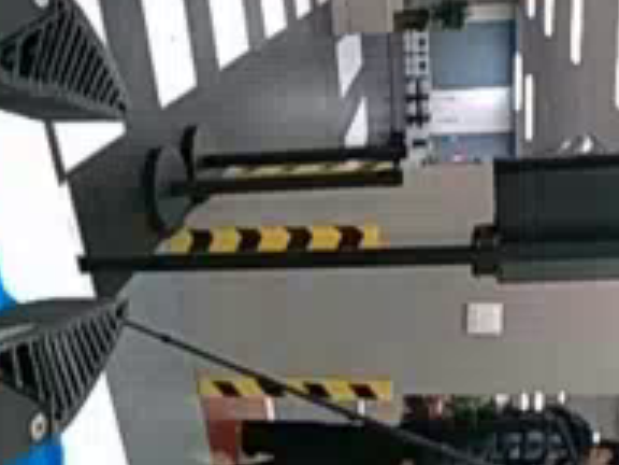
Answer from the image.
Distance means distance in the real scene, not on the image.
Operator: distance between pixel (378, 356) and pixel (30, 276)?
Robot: About 2.31 m
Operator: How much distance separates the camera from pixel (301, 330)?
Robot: About 2.76 m
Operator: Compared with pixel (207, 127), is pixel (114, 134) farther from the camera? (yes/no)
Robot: No
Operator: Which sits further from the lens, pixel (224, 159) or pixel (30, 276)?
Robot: Pixel (224, 159)
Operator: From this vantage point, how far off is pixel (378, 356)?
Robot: About 2.73 m
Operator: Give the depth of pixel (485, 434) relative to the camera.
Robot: About 2.95 m
